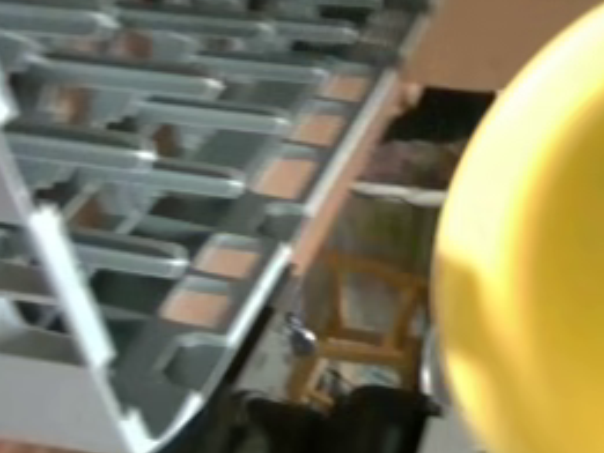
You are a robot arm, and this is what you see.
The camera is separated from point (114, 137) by 277 mm.
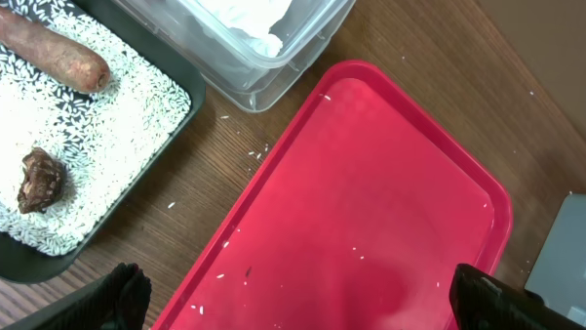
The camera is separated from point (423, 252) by 350 mm.
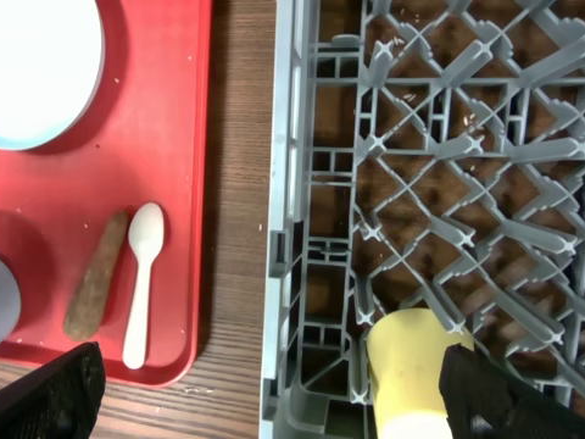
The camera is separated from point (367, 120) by 308 mm.
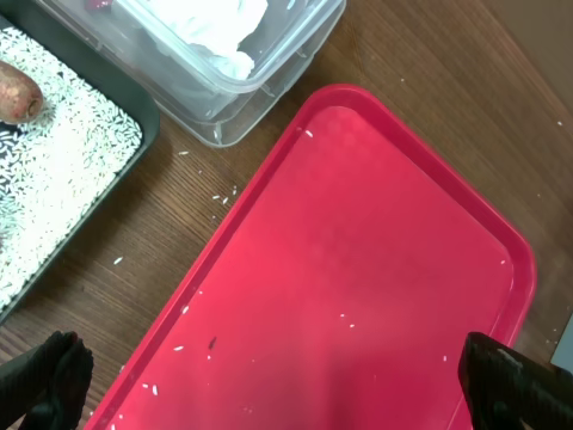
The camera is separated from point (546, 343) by 417 mm.
